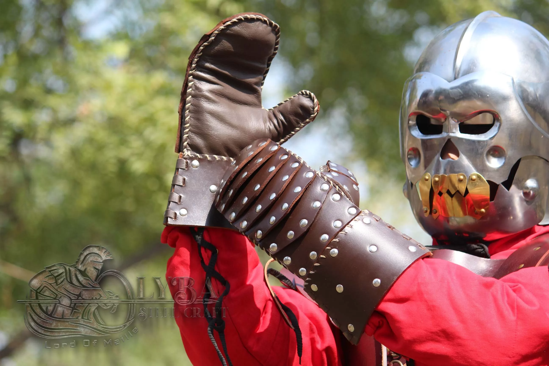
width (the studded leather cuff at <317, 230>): 13 centimetres
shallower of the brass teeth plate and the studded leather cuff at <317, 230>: the studded leather cuff
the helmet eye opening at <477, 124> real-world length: 5 centimetres
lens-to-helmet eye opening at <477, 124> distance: 128 centimetres
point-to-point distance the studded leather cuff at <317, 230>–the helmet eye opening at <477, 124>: 35 centimetres
